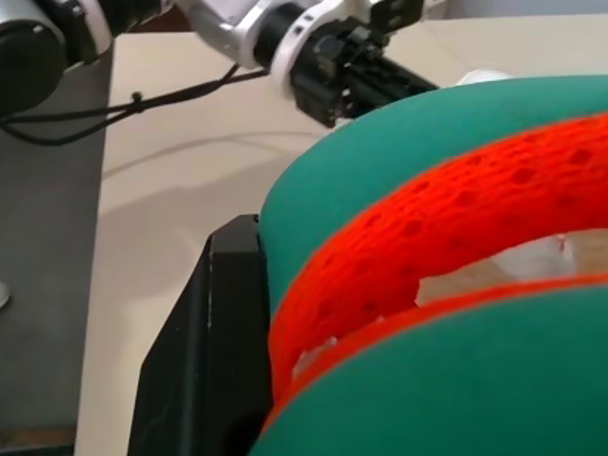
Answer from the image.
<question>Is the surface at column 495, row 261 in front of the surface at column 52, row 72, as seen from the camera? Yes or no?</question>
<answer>yes</answer>
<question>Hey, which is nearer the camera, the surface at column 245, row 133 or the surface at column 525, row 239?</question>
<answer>surface at column 525, row 239</answer>
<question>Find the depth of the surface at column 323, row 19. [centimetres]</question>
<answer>34.5</answer>
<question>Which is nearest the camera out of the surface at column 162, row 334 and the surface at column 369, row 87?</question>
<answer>surface at column 162, row 334</answer>
